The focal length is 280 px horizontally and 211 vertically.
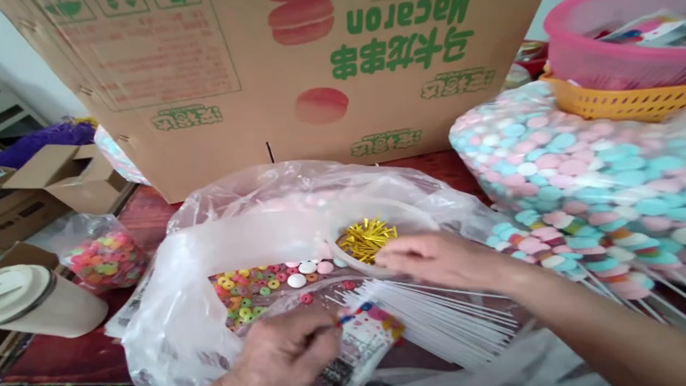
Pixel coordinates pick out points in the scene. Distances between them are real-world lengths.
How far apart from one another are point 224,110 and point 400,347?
1.688ft

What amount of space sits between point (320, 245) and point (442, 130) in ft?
1.425

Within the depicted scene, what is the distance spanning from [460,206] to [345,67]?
0.333 m

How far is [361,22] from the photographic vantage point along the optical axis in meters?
0.425

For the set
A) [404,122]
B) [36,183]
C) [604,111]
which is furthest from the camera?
[36,183]

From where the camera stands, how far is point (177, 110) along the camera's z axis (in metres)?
0.419

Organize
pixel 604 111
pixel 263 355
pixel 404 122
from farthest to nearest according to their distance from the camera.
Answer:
pixel 404 122, pixel 604 111, pixel 263 355

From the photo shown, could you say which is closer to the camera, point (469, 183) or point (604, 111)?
point (604, 111)

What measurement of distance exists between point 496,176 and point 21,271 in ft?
2.231

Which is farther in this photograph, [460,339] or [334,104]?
[334,104]

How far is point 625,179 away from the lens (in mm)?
408

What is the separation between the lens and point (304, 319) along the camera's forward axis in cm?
23.4

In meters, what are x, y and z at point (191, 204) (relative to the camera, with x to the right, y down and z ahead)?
(-0.197, 0.019, 0.339)

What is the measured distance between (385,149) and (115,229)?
0.551 meters

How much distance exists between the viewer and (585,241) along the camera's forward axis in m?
0.405

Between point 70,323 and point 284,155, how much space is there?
473 millimetres

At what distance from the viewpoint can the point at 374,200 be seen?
495 millimetres

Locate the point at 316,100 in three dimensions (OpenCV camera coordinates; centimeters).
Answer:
(-4.8, -20.6, 49.1)

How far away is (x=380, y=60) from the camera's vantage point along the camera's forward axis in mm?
480

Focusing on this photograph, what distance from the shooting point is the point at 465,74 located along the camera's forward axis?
0.562 metres

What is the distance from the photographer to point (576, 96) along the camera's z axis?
0.487 m

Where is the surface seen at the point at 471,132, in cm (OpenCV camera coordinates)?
(22.2, -14.0, 55.4)

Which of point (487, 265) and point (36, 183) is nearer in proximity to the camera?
point (487, 265)
